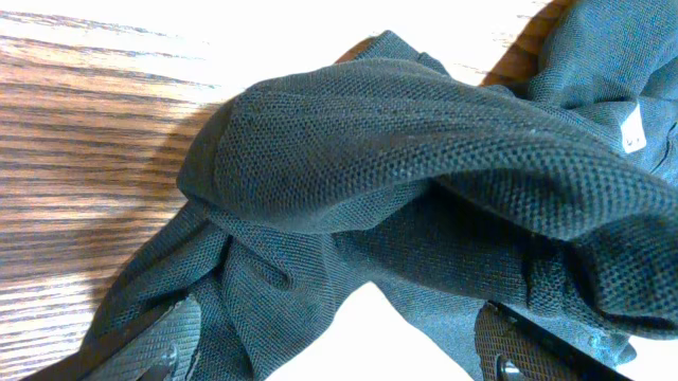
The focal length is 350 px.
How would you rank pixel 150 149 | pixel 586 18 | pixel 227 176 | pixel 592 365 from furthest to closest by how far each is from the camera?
pixel 586 18
pixel 150 149
pixel 227 176
pixel 592 365

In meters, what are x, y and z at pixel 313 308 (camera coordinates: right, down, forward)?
(-0.009, 0.039, 0.114)

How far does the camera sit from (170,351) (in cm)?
8.1

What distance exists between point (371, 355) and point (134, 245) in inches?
4.40

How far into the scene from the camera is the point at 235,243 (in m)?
0.103

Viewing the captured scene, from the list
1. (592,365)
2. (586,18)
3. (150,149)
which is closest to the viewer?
(592,365)

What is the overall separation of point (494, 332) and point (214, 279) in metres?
0.081

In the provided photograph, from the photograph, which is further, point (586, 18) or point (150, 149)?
point (586, 18)

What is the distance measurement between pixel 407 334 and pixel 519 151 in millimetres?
127

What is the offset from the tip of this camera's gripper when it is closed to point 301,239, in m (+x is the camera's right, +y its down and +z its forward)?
(-0.010, -0.019, 0.007)

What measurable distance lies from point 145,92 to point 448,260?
0.100 metres

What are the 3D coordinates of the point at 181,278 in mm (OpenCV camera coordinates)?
(-45, 25, 98)

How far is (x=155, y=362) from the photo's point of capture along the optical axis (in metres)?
0.076

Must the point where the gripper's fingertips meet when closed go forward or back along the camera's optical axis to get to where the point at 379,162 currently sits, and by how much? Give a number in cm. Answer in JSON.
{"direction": "back", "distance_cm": 2.7}

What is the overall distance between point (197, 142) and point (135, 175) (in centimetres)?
2.2

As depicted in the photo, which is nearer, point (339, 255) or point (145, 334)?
point (145, 334)

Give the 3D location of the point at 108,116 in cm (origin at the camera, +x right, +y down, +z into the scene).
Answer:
(-6.6, -2.1, 9.7)

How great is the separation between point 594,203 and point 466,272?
0.135ft

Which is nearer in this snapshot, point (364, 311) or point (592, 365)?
point (592, 365)

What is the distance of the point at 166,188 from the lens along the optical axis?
10.7 cm

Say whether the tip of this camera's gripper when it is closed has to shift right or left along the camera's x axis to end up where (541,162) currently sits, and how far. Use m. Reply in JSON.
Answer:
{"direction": "right", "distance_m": 0.038}

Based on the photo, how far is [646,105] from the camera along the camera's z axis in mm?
165

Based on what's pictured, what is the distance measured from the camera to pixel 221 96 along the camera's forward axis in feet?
0.352

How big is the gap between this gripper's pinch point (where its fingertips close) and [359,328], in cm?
6.4

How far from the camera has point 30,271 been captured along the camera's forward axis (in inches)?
3.87

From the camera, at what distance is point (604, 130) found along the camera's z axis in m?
0.138

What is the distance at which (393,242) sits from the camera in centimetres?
10.7
